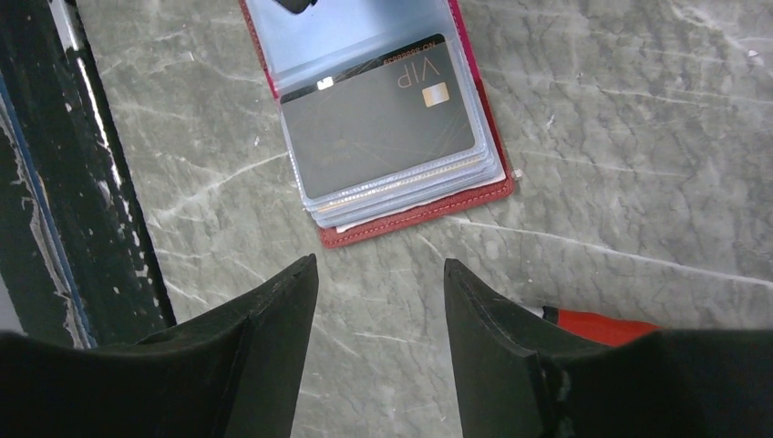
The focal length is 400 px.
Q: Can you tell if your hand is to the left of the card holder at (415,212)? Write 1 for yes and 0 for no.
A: 1
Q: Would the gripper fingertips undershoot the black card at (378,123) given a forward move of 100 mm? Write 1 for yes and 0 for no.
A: 0
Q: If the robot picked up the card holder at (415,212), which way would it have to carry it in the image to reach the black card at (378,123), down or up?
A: up
